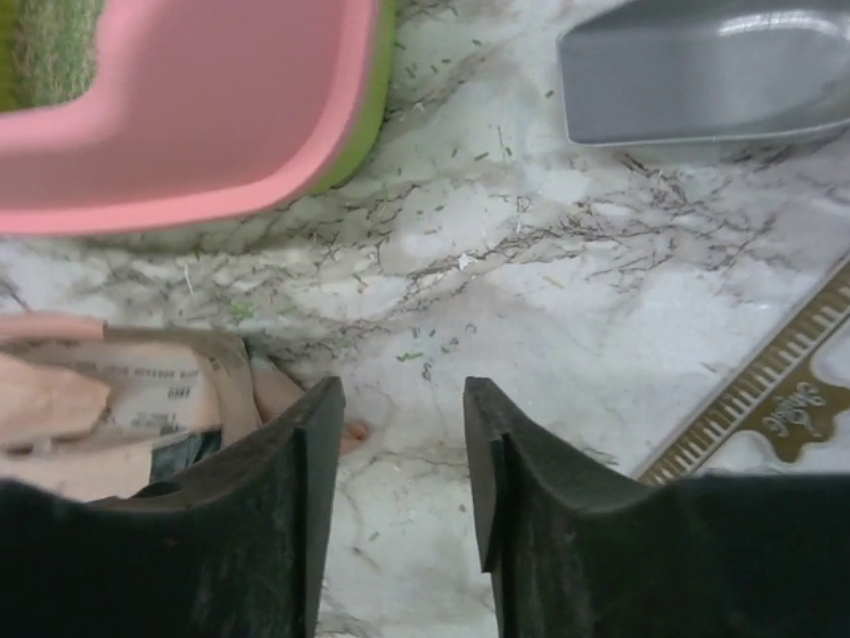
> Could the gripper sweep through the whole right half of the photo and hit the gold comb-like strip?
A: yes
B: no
A: yes
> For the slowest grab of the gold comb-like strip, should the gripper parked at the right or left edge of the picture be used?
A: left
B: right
A: left
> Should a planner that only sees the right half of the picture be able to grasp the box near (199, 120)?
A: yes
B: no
B: no
